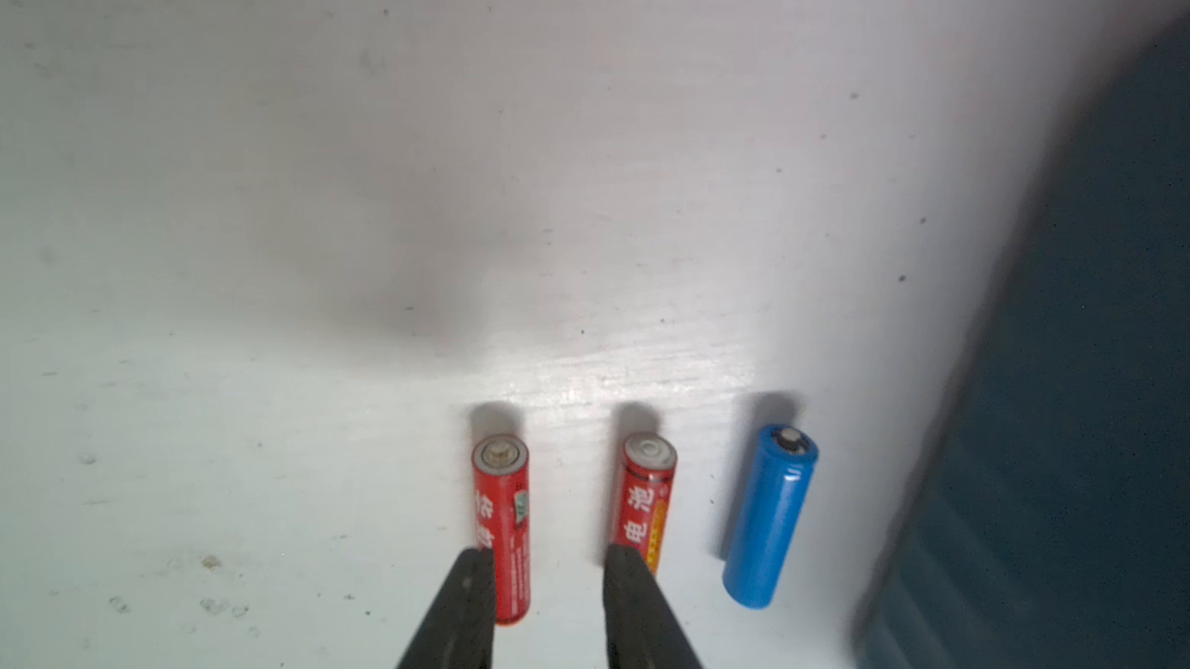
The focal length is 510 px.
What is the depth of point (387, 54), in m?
0.091
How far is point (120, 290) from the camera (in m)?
0.102
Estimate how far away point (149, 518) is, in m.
0.123
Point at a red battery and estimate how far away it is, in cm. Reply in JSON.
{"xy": [501, 528], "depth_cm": 11.8}
